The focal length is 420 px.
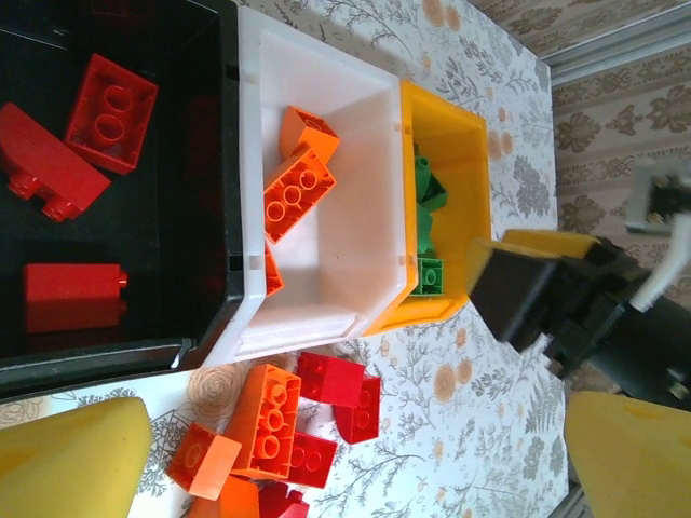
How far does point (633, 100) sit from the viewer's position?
0.654 m

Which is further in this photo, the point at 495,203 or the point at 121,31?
the point at 495,203

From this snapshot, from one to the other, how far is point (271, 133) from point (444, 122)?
140 millimetres

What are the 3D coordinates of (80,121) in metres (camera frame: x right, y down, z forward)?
(-0.130, -0.067, 0.201)

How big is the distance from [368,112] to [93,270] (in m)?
0.194

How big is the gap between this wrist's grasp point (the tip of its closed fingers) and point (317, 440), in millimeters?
221

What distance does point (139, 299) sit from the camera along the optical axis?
0.767 ft

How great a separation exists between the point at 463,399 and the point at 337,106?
1.132 ft

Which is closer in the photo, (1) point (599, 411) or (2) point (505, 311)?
(1) point (599, 411)

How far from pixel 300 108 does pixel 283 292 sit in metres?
0.133

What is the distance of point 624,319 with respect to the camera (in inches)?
8.86

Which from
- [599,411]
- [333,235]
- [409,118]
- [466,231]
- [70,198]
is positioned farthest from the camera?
[466,231]

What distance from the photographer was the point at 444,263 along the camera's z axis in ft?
1.261

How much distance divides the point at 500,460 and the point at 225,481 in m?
0.411

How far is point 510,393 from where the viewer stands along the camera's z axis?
550 millimetres

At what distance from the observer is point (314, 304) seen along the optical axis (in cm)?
31.6

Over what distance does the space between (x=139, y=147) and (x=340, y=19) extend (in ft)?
0.747

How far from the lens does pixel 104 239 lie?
22.3 centimetres

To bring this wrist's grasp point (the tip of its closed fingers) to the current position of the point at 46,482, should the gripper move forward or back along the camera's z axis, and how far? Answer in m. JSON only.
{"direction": "back", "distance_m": 0.030}

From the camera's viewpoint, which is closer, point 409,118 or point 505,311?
point 505,311

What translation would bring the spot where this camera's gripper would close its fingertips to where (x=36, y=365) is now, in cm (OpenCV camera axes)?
(-12.7, 0.8, 7.3)

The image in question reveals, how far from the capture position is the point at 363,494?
0.354m

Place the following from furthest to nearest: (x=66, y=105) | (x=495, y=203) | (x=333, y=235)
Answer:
(x=495, y=203) > (x=333, y=235) > (x=66, y=105)

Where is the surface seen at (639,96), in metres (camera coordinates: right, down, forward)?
(0.452, -0.254, 0.648)

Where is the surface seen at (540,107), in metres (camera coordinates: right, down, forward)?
(0.301, -0.240, 0.657)

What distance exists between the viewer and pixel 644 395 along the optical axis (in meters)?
0.221

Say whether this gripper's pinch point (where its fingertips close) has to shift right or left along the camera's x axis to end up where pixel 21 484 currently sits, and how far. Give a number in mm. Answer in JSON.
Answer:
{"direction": "left", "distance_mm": 49}
